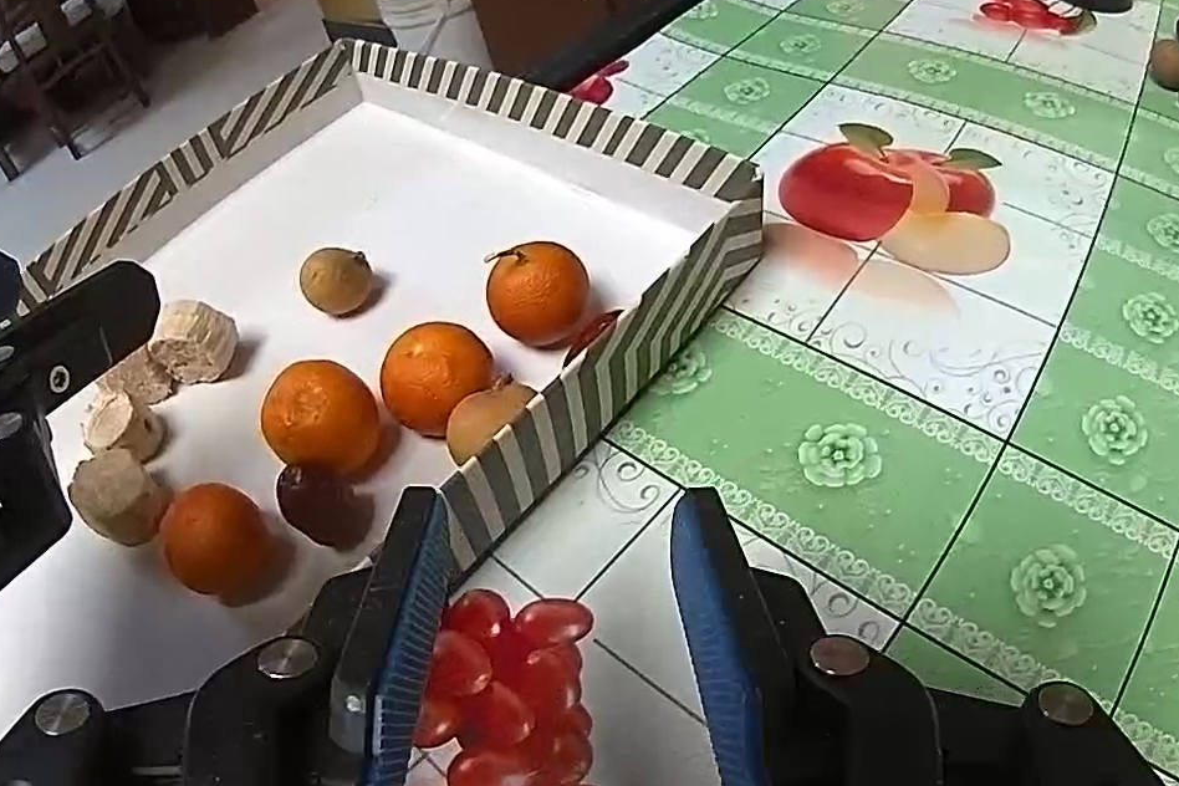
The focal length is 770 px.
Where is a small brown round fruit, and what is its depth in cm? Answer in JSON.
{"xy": [468, 419], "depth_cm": 19.4}
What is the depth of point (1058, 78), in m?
0.28
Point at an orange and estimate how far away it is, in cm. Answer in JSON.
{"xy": [316, 419], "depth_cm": 19.9}
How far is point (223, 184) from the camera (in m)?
0.33
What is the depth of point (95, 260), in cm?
29.2
